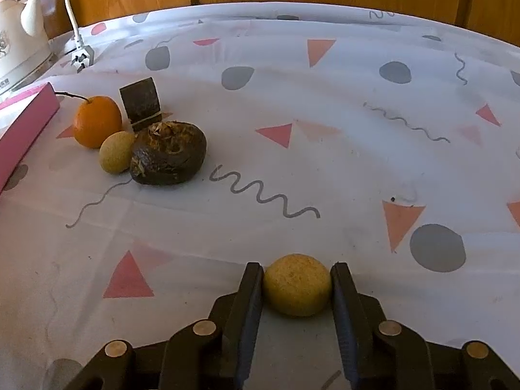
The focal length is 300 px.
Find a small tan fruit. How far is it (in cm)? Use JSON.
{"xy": [298, 284], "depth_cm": 10.5}
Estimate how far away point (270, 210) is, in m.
0.148
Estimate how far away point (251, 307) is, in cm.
9.2
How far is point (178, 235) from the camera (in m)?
0.137
